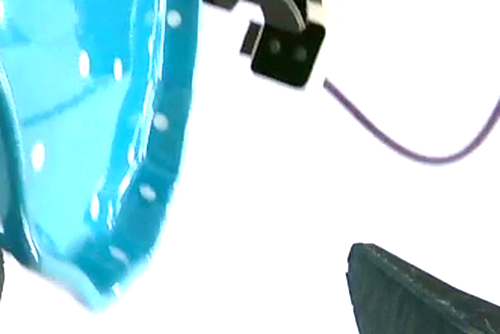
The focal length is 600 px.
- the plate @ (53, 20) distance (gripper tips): 7.2 centimeters
